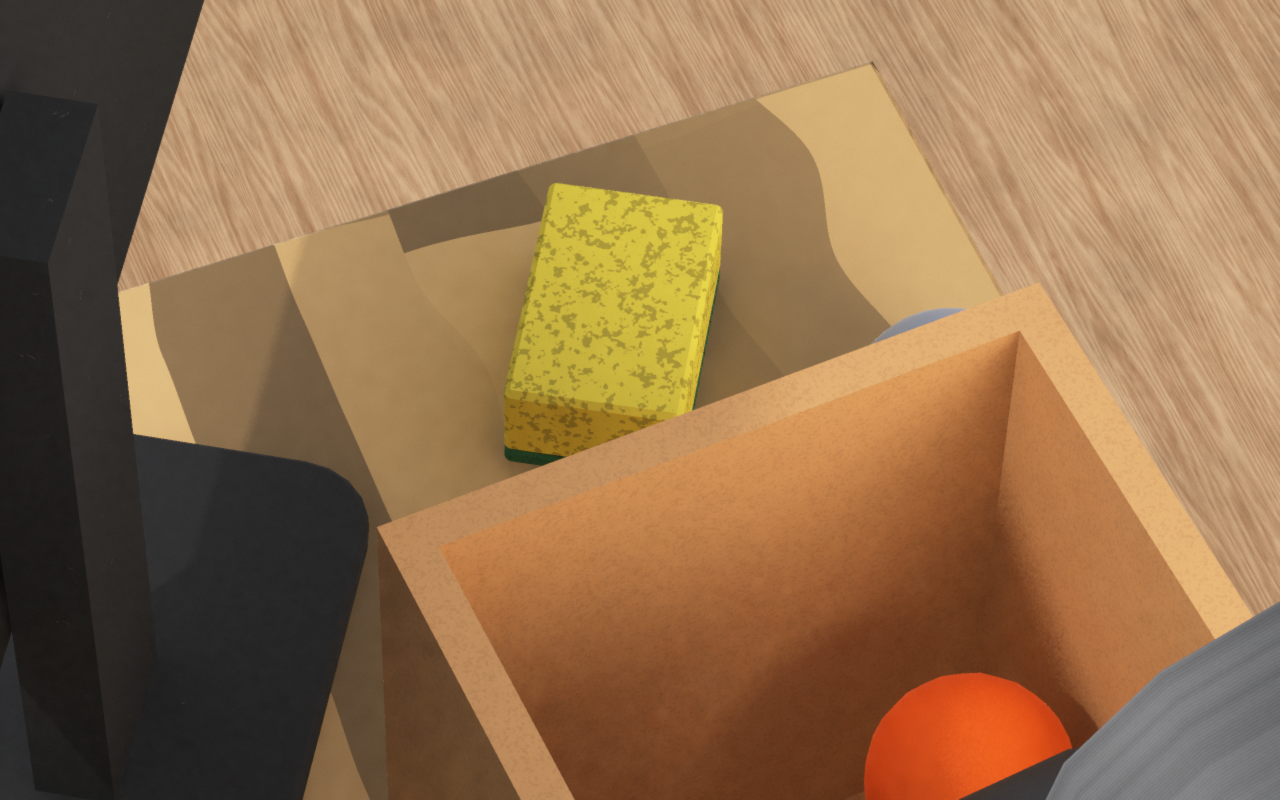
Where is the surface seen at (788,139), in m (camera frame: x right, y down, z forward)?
(0.050, -0.088, 1.748)

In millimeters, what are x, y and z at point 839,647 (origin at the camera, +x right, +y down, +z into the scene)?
(58, 73, 1517)

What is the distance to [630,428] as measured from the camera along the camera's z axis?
1.641 m

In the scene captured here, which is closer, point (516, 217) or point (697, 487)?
point (697, 487)

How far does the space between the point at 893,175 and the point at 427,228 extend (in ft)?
0.518

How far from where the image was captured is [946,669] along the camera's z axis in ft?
5.106

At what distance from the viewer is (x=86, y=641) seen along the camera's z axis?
1506 millimetres

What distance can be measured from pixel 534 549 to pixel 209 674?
0.233 metres

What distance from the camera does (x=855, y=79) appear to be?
5.788 feet

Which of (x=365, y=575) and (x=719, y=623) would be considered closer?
(x=719, y=623)

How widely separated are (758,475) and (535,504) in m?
0.070

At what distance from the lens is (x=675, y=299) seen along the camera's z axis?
166.1cm

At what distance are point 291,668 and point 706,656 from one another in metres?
0.176

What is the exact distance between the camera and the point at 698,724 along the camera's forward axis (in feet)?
4.972

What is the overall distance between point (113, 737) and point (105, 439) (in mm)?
124

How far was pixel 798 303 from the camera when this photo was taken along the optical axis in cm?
170.7

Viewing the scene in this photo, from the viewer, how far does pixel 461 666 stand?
1.358 m

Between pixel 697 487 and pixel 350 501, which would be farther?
pixel 350 501

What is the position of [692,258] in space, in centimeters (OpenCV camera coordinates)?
(1.7, -4.6, 167.1)

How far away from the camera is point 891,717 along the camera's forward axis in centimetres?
146.6

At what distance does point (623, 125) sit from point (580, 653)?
1369mm
